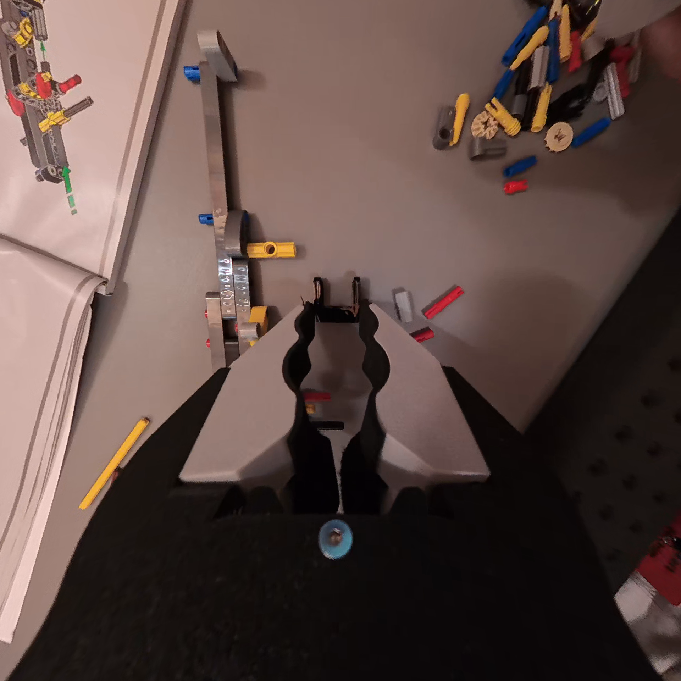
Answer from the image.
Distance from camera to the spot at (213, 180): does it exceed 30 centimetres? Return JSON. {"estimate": false}
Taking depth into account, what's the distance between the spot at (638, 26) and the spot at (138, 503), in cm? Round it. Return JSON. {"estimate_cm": 16}
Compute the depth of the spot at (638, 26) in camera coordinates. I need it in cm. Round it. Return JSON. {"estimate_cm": 7}
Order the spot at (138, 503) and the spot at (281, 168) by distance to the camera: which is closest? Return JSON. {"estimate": "spot at (138, 503)"}
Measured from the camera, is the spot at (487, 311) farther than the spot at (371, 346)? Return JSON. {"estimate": true}
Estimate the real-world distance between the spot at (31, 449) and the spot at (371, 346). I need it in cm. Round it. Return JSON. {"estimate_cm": 21}
